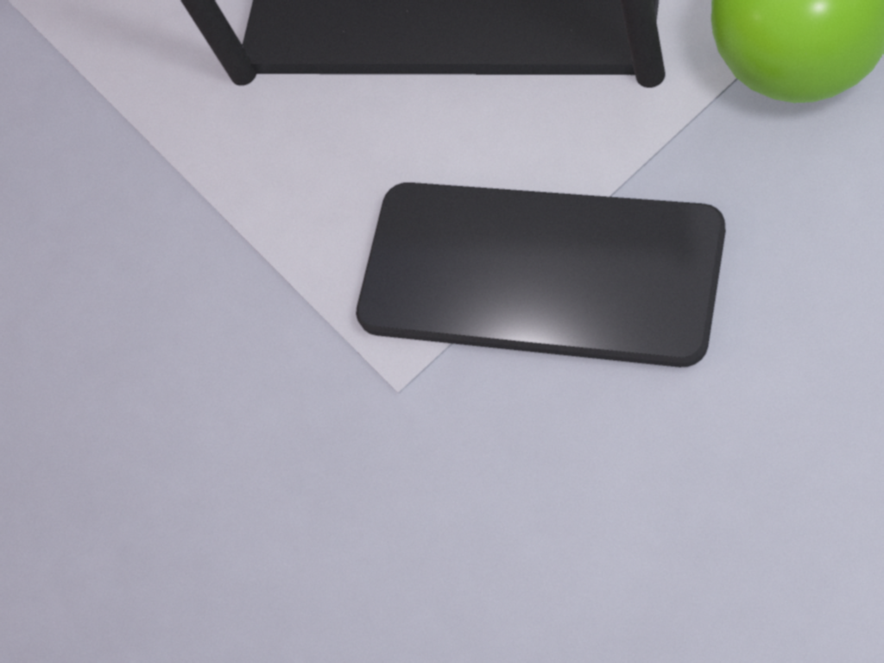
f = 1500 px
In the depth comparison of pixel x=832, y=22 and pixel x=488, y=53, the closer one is pixel x=832, y=22.
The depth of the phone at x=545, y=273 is 653mm.
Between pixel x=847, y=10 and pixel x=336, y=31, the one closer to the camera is pixel x=847, y=10.
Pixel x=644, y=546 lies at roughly 604mm from the camera.
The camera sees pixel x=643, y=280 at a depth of 641mm.
